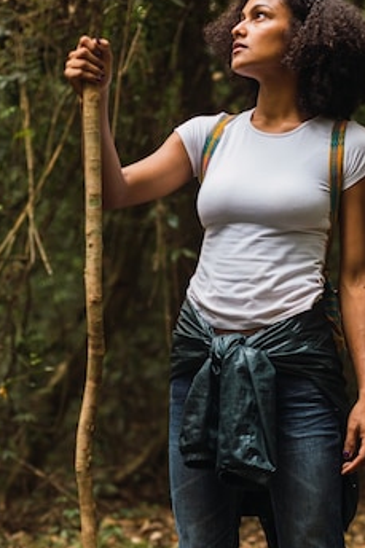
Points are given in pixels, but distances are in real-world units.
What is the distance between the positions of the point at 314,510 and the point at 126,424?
5.47 metres

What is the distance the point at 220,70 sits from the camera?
6.15 meters

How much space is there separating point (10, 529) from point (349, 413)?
147 inches

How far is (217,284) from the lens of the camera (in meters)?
2.95

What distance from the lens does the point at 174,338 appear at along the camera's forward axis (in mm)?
3052

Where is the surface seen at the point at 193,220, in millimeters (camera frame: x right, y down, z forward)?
(65, -304, 6229)

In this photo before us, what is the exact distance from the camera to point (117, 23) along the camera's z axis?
5396mm

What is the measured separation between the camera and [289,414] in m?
2.86

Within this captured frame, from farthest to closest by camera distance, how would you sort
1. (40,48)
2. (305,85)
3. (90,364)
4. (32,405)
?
(32,405) → (40,48) → (305,85) → (90,364)

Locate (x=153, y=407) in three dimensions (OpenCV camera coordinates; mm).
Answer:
(-219, 1011, 8173)

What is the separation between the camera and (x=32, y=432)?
23.0ft

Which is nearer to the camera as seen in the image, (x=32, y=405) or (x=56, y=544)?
(x=56, y=544)

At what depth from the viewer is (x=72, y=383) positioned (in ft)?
23.5

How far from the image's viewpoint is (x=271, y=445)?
2770 mm

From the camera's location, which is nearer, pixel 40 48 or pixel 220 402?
pixel 220 402

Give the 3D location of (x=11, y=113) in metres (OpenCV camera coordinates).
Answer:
(-0.90, -0.85, 5.88)

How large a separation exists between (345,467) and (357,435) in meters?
0.10

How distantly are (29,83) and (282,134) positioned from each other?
2982 mm

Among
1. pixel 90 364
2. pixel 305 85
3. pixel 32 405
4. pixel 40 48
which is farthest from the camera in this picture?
pixel 32 405

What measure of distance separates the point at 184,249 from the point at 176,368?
3.09 m

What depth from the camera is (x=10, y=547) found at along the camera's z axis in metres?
5.77

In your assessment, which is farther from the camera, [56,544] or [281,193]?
[56,544]

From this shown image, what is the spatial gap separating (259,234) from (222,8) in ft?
10.3
